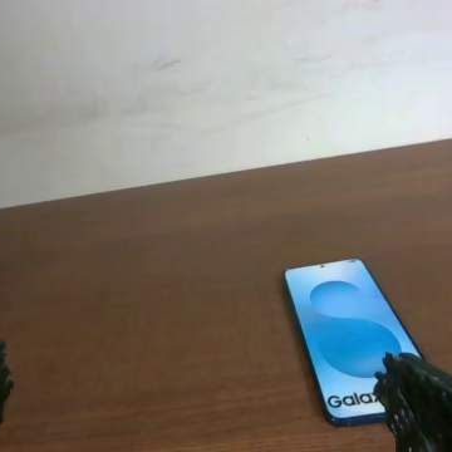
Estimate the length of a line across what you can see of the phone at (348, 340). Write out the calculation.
Real size ≈ 7.5 cm
Edges: (308, 353), (402, 325)
Size in pixels = √((402 − 308)² + (353 − 325)²) = 98 px
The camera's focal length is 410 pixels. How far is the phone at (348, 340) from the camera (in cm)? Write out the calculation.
Depth = focal length × real size ÷ size in pixels = 410 × 7.5 ÷ 98 = 31.4 cm
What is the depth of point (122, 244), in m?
0.494
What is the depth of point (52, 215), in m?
0.597
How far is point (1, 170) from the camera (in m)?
0.627
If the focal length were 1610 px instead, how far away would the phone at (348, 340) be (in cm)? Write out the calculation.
Depth = focal length × real size ÷ size in pixels = 1610 × 7.5 ÷ 98 = 123.2 cm
